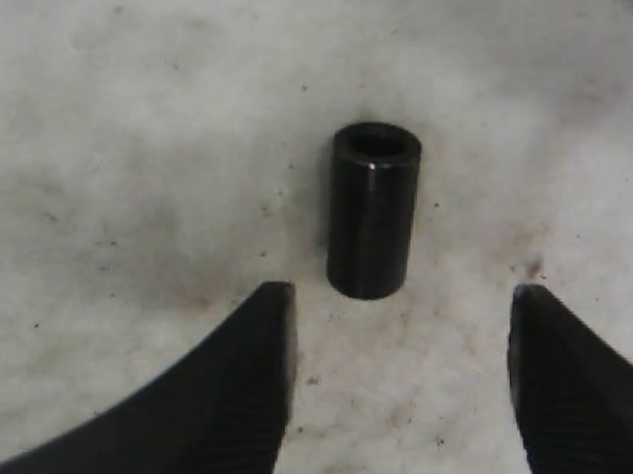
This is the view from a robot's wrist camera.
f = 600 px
The real width of the black sleeve at pixel x=373, y=209 is roughly 1.8 centimeters.
The object referred to as the black sleeve at pixel x=373, y=209 is roughly 3.9 centimeters long.
